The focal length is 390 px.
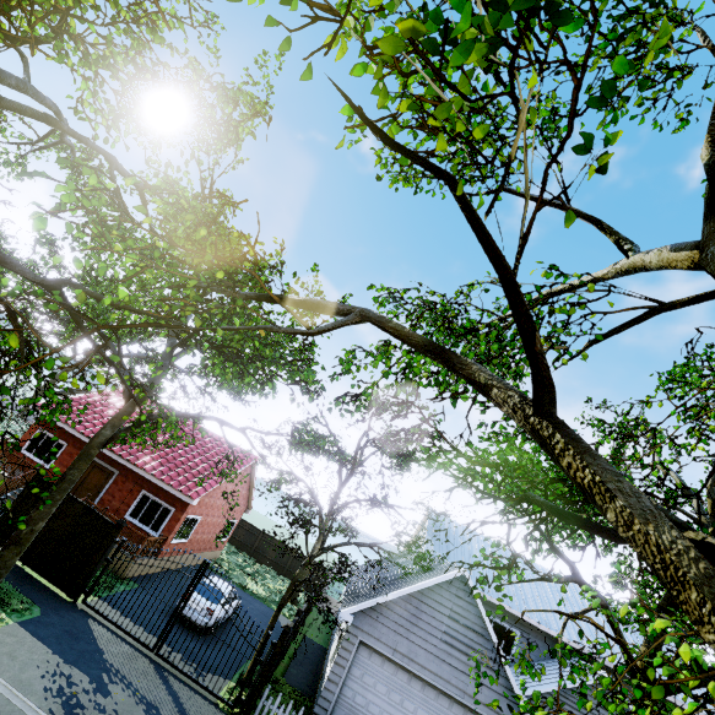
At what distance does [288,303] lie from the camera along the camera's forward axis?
219 inches

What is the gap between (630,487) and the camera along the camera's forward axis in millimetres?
2562

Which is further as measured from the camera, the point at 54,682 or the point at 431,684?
the point at 431,684

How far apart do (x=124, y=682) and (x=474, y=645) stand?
10892 mm

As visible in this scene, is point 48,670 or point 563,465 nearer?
point 563,465

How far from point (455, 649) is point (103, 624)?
1168cm

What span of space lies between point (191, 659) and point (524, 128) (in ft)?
56.3

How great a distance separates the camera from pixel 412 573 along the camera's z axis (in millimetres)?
17243

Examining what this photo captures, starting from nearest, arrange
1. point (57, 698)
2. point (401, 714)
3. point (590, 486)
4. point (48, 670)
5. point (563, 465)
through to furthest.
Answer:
point (590, 486), point (563, 465), point (57, 698), point (48, 670), point (401, 714)

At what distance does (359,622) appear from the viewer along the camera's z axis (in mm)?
14139

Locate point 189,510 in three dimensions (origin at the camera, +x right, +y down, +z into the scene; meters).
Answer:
(-8.36, 7.59, 19.43)

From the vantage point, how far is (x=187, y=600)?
42.1 feet

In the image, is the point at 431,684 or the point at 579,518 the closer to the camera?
the point at 579,518

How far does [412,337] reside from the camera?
174 inches

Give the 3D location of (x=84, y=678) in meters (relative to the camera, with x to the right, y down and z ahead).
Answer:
(-6.88, 8.06, 9.85)

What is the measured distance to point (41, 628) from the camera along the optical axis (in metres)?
10.7

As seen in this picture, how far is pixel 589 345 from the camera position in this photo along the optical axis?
17.5 ft

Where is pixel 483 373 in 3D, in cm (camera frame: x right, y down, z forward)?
(119, 15, 374)

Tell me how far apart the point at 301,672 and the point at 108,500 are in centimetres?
1195

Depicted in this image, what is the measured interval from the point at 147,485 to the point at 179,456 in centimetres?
226

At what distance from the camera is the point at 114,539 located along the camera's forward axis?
44.4 ft

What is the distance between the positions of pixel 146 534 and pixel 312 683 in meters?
9.86

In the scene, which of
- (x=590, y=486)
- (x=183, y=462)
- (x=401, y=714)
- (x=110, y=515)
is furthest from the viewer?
(x=183, y=462)
